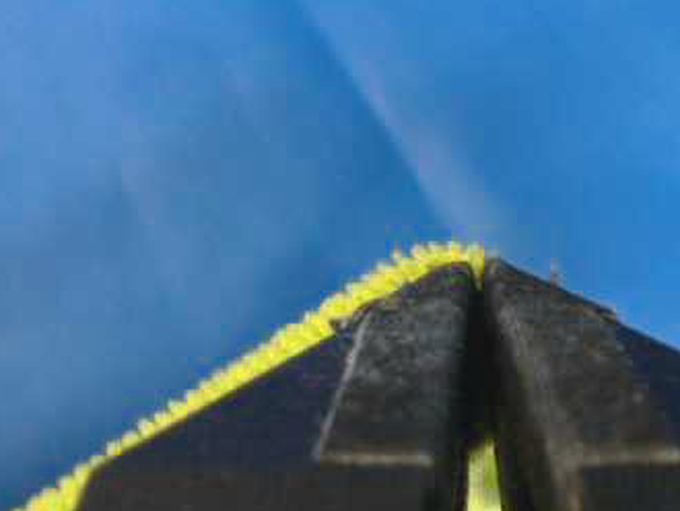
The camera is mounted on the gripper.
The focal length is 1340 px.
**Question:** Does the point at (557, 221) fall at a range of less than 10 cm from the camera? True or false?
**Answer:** False.

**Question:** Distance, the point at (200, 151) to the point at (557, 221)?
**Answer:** Roughly 7.1 cm.

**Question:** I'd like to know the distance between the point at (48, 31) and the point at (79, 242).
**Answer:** Roughly 4.4 cm.

